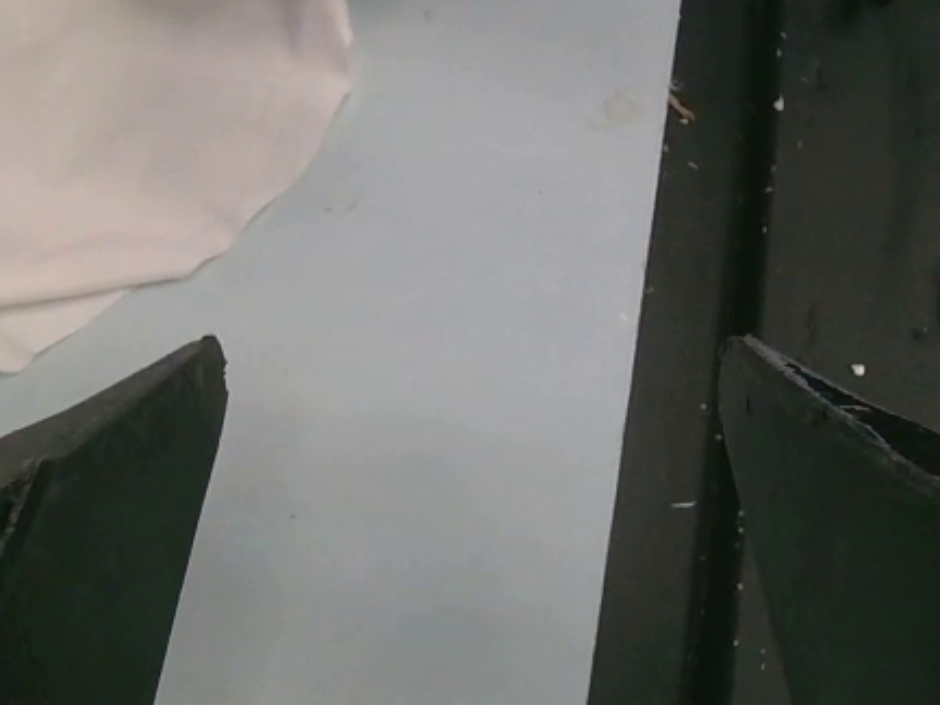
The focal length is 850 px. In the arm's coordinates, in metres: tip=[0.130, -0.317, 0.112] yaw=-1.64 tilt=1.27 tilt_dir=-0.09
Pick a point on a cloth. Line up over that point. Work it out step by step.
Cloth: at (103, 68)
Where the gripper would land: (460, 459)
Gap right in the picture ≈ -0.117 m
Gap up in the picture ≈ 0.125 m
Picture right, in the arm's axes = (cos(yaw), sin(yaw)) = (cos(-1.64), sin(-1.64)) = (-0.069, -0.998)
Picture up, in the arm's axes = (-sin(yaw), cos(yaw)) = (0.998, -0.069)
Move = gap right · picture right + gap up · picture up = -0.117 · (-0.069, -0.998) + 0.125 · (0.998, -0.069) = (0.133, 0.108) m
New position = tip + move = (0.130, -0.317) + (0.133, 0.108) = (0.263, -0.209) m
Distance to move = √(0.133² + 0.108²) = 0.171 m
Lined up to begin with (within 0.02 m)? 0.171 ≥ 0.02, so no
